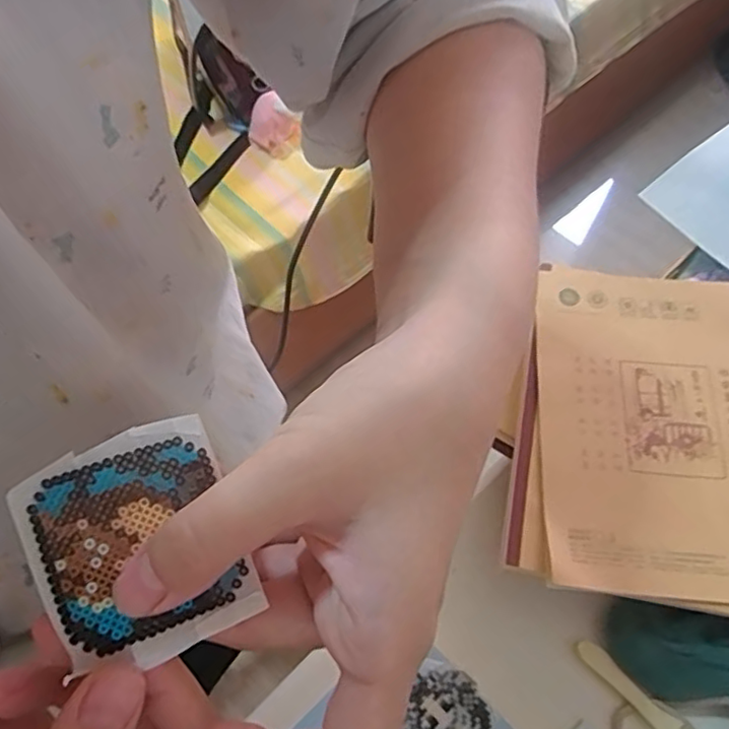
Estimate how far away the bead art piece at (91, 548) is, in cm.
16.5
